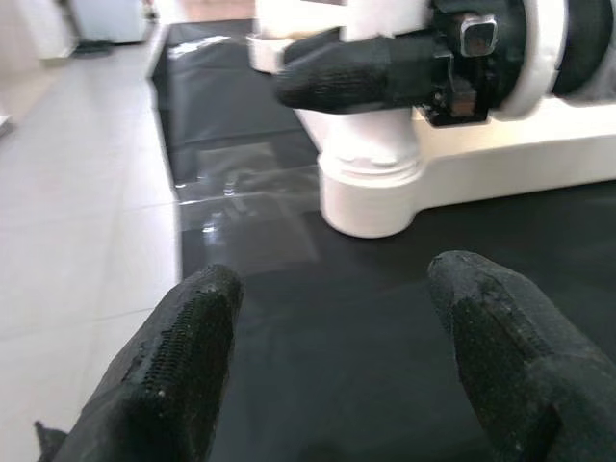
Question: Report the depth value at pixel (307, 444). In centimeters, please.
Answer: Pixel (307, 444) sits about 14.7 cm away.

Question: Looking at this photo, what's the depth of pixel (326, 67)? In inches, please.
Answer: Maybe 6.2 in.

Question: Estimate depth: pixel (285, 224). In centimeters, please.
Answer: Approximately 25.5 cm.

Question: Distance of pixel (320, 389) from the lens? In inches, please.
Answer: Around 6.5 in.

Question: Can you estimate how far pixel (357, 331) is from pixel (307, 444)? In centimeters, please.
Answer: 5.8 cm

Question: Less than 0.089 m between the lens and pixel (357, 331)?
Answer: No

